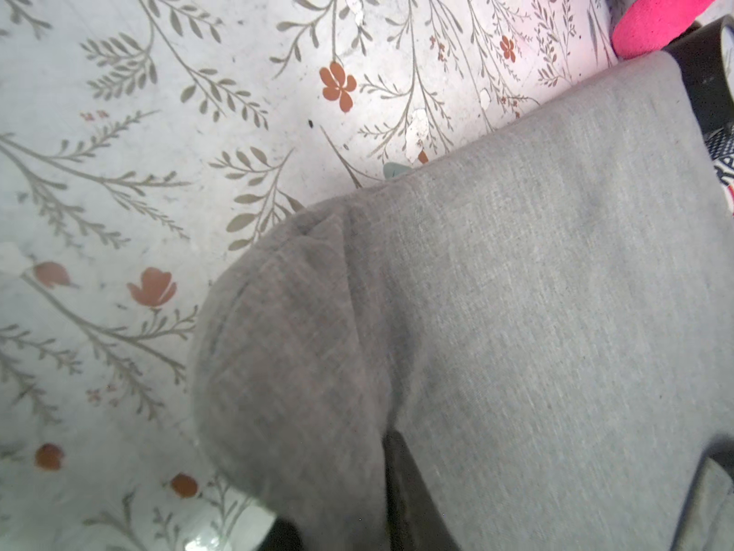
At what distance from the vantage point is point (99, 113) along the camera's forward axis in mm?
96

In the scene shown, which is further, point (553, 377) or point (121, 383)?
point (553, 377)

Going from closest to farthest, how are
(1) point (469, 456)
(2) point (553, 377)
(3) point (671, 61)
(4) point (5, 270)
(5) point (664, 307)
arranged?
(4) point (5, 270) < (1) point (469, 456) < (2) point (553, 377) < (5) point (664, 307) < (3) point (671, 61)

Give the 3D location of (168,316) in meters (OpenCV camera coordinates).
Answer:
(-0.065, 0.012, 0.101)

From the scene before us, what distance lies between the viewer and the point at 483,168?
148 millimetres

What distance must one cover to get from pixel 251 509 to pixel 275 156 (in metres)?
0.12

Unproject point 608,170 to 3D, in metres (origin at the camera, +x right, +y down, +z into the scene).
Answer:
(0.150, -0.062, 0.191)

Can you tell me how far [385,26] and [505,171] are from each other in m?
0.09

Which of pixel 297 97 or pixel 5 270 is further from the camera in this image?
pixel 297 97

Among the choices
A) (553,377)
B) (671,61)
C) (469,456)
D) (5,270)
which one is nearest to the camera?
(5,270)

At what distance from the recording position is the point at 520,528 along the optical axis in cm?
11.8

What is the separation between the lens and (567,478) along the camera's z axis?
0.429ft

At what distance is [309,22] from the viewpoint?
0.13 metres

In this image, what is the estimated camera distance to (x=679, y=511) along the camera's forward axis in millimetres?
180

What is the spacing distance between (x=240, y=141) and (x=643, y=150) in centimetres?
26.9

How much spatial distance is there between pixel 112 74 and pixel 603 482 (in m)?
0.25

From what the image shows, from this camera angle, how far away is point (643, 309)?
17.9 centimetres

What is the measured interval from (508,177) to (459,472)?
125 mm

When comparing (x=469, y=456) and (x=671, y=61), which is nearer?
(x=469, y=456)

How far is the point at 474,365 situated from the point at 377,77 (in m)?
0.13

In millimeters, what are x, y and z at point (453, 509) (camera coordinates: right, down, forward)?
(30, 75, 106)

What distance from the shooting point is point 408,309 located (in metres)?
0.11

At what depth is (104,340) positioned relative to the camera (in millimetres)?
93
